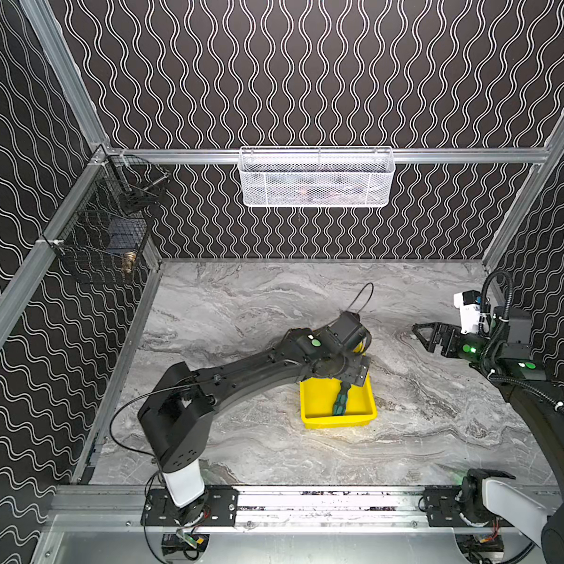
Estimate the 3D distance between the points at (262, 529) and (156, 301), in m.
0.720
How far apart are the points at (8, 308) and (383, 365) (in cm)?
84.1
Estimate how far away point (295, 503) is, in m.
0.775
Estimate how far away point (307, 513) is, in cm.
75.5
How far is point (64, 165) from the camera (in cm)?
81.1
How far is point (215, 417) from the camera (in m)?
0.482
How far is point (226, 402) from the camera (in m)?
0.478
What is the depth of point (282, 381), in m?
0.562
